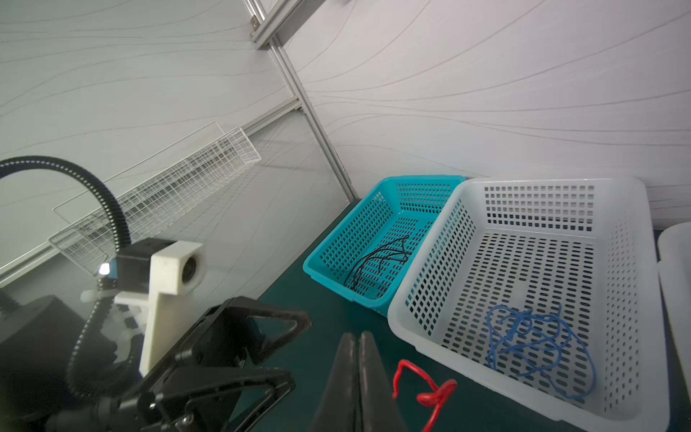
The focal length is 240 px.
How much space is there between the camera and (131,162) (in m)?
0.558

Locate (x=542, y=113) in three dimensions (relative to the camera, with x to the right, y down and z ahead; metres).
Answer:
(0.308, -0.148, 0.405)

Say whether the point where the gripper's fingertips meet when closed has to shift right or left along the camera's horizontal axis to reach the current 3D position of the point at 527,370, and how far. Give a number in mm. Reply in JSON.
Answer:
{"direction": "right", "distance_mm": 221}

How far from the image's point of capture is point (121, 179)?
0.550 m

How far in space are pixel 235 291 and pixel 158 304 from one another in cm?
62.5

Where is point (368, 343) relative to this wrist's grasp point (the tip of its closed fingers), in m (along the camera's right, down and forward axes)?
(0.005, -0.006, -0.008)

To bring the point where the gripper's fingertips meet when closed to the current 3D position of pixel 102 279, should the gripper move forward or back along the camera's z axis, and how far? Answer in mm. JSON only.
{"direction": "forward", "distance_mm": 82}

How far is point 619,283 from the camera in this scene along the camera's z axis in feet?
0.997

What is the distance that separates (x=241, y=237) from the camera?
2.385 ft

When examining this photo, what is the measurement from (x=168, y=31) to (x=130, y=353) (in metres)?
0.695

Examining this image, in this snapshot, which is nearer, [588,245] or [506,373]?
[506,373]

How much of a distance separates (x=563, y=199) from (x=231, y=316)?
0.520 meters

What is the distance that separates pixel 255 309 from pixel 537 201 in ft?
1.599

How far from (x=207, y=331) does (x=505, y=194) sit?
0.510m

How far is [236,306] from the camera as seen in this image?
229mm

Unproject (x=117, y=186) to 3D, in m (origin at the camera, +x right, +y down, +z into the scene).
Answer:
(-0.544, -0.046, 0.547)

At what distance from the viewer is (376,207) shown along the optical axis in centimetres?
69.8

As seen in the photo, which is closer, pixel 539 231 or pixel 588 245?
pixel 588 245

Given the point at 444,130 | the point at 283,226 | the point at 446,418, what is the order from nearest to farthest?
1. the point at 446,418
2. the point at 444,130
3. the point at 283,226

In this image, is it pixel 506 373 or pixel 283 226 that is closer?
pixel 506 373

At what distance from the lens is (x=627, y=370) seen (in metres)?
0.232

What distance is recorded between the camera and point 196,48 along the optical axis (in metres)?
0.620

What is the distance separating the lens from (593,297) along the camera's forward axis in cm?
34.5

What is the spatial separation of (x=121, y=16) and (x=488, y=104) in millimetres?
795

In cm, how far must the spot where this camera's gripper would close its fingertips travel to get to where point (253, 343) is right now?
18.9

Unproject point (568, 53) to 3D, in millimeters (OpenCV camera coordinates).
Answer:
(297, -205, 342)

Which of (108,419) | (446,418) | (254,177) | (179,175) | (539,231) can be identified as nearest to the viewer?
(108,419)
